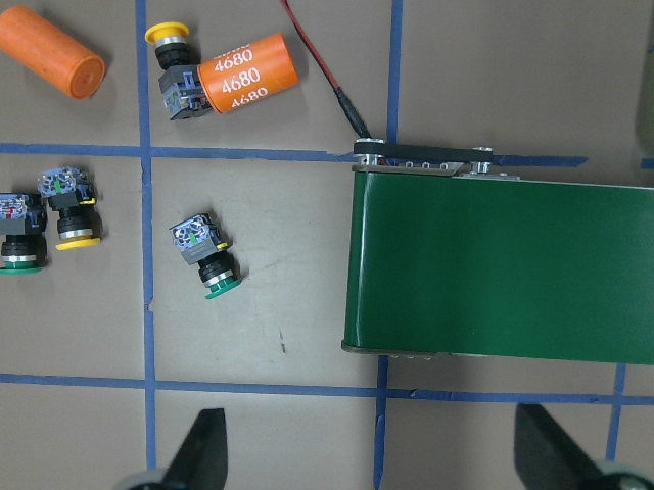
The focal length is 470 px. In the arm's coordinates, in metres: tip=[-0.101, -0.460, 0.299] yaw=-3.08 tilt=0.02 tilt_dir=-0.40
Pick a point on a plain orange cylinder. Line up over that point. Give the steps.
Plain orange cylinder: at (31, 40)
Going straight down, the gripper lands at: (351, 284)
Error right in the image ≈ -0.276 m
Error up in the image ≈ 0.216 m
Image right, in the arm's axes = (cos(yaw), sin(yaw)) = (cos(-3.08), sin(-3.08)) = (-0.998, -0.062)
Image up, in the arm's axes = (-sin(yaw), cos(yaw)) = (0.062, -0.998)
Move = error right × image right + error up × image up = -0.276 × (-0.998, -0.062) + 0.216 × (0.062, -0.998) = (0.289, -0.198) m
Target = tip + move = (-0.101, -0.460) + (0.289, -0.198) = (0.188, -0.658) m
Distance to move = √(0.289² + (-0.198)²) = 0.350 m
Lined up to begin with (within 0.02 m)? 0.350 ≥ 0.02, so no
